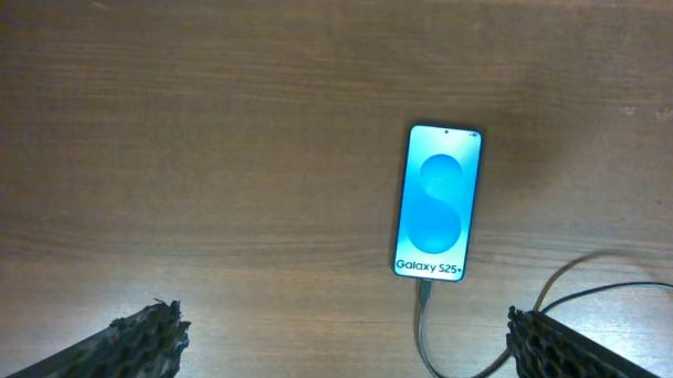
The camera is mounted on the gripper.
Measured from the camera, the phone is 36.9 centimeters away.
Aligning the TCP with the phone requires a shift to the right.
